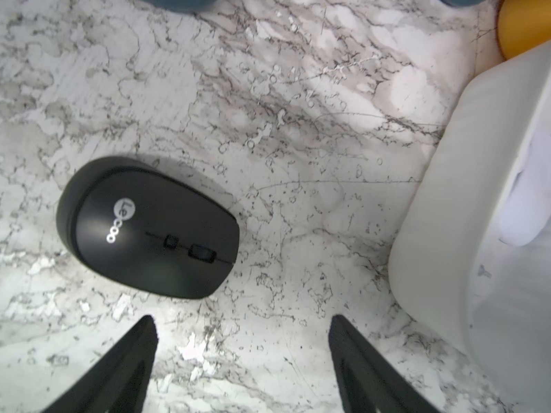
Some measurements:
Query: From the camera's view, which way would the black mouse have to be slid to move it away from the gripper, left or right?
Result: Left.
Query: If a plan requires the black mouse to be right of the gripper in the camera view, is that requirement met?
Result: No.
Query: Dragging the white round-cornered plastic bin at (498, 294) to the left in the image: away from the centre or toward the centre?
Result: Toward the centre.
